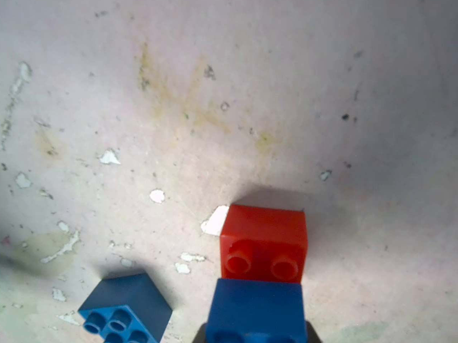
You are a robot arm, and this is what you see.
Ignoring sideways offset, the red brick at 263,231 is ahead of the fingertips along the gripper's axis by 1.1 cm.
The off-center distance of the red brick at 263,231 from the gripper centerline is 0.4 cm right.
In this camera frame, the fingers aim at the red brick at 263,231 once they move up.
